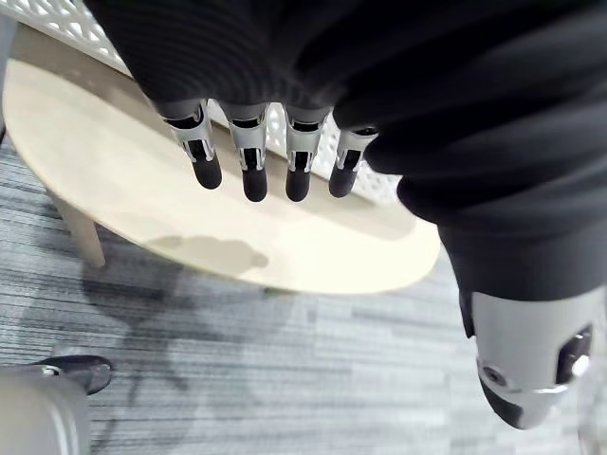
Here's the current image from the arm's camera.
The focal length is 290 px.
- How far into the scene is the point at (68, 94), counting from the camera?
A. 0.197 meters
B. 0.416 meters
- A. 0.197 meters
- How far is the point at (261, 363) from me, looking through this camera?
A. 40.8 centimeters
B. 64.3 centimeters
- B. 64.3 centimeters
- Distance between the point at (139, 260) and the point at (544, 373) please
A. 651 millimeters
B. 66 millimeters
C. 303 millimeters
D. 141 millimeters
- A. 651 millimeters
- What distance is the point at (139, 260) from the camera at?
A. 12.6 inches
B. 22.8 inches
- B. 22.8 inches
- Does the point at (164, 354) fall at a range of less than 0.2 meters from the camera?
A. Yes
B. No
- B. No
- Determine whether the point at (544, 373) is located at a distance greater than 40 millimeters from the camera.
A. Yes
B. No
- A. Yes
